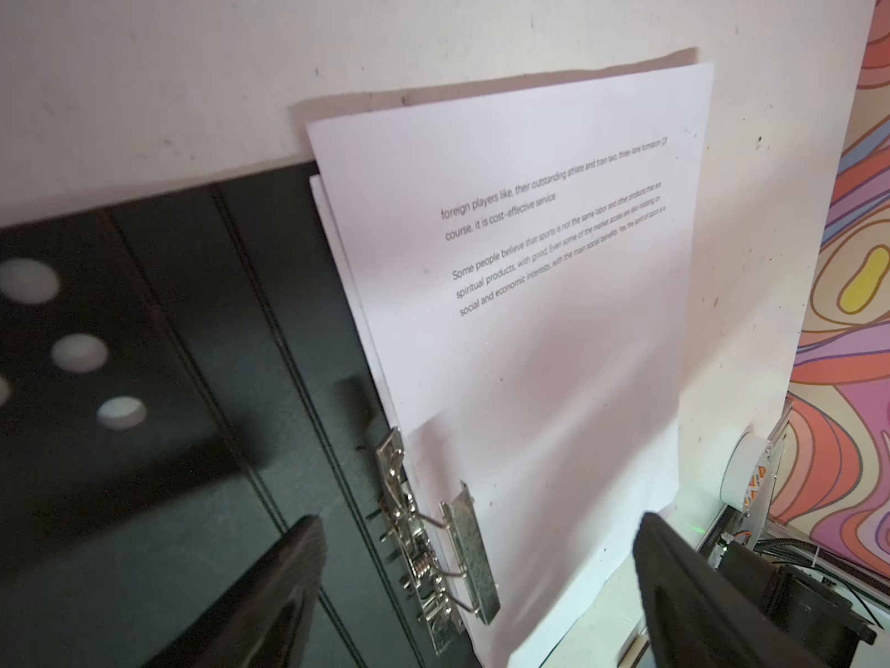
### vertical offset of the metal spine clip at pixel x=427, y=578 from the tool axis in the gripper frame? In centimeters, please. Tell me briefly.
The gripper should go 6.9 centimeters down.

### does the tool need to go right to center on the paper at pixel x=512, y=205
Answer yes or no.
yes

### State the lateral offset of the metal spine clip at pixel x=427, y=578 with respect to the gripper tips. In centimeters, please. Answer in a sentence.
The left/right gap between the gripper fingers and the metal spine clip at pixel x=427, y=578 measures 1.7 centimeters left.

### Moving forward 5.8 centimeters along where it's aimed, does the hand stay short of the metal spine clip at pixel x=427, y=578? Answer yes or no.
no

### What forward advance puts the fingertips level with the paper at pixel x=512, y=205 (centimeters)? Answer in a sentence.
The approach depth from the fingertips to the paper at pixel x=512, y=205 is about 8.2 centimeters.

